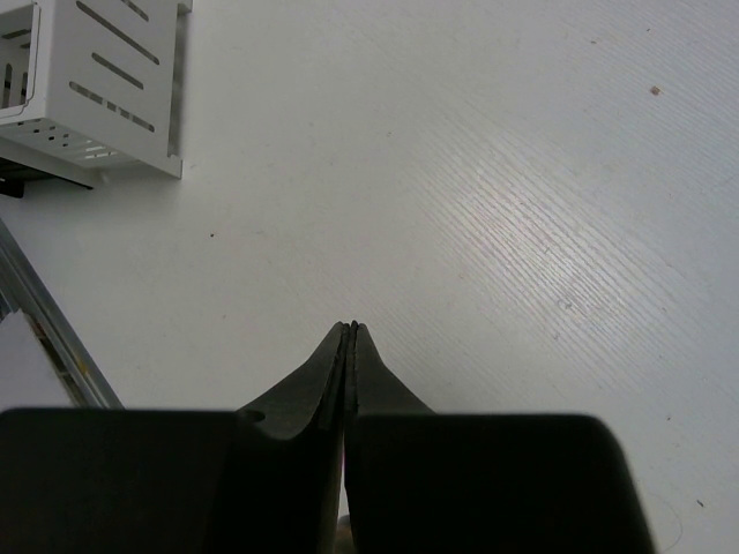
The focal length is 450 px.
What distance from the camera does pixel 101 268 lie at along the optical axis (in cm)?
44.2

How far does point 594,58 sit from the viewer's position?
1.048ft

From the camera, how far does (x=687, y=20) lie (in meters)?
0.303

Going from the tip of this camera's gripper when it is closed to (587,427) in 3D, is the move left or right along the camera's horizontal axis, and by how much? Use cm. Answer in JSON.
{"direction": "right", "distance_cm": 2.3}

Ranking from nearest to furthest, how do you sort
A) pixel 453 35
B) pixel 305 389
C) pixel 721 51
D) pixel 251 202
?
pixel 305 389 < pixel 721 51 < pixel 453 35 < pixel 251 202

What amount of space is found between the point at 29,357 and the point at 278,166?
32.4 centimetres

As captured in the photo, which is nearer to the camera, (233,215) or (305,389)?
(305,389)

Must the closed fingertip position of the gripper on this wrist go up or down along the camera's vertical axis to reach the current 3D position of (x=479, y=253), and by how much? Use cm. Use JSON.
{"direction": "up", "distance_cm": 3.9}

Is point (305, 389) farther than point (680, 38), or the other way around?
point (680, 38)

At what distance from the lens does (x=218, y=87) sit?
42.0 cm

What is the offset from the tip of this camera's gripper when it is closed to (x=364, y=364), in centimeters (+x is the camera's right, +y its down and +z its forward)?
(0.5, 0.3, -4.1)

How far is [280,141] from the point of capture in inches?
15.47

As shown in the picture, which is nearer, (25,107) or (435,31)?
(25,107)

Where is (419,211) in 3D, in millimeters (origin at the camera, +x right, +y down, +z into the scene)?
(38, -55, 347)

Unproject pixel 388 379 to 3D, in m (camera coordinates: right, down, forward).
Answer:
(0.004, 0.021, 0.098)

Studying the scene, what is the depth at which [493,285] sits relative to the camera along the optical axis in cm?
32.5

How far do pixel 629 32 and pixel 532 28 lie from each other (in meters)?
0.066

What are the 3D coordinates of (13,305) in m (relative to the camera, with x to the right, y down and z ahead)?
(-0.377, 0.023, 0.472)

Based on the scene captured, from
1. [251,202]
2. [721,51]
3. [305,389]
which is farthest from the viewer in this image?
[251,202]

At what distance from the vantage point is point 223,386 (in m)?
0.385

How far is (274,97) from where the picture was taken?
15.74 inches

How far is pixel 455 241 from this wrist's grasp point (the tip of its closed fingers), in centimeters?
20.5

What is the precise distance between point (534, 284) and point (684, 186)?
0.114m

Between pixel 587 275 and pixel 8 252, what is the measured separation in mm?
570

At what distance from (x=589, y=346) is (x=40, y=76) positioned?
41.4cm

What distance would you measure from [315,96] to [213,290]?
0.625 ft

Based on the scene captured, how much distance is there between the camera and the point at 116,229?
44.1 centimetres
